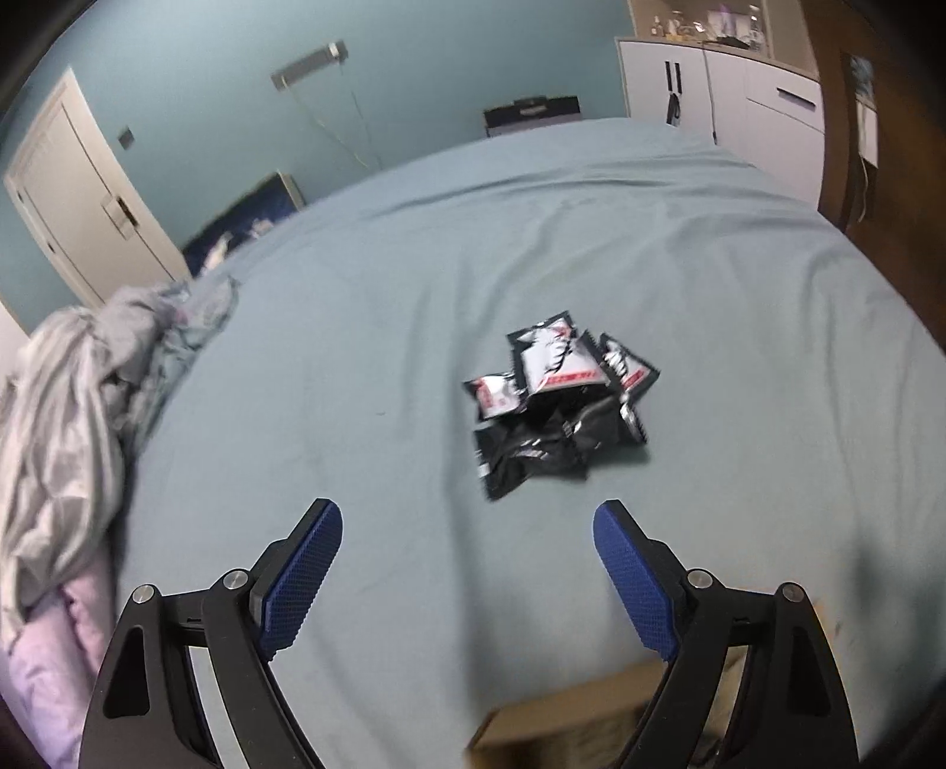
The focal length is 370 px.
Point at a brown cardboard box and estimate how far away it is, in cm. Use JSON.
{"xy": [619, 698], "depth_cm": 14.3}
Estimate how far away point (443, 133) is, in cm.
132.3
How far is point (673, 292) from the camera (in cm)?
29.5
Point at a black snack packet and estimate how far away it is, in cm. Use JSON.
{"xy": [494, 391], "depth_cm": 25.1}
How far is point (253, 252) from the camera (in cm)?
68.4
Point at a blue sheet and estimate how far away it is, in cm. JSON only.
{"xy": [724, 246], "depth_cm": 31.3}
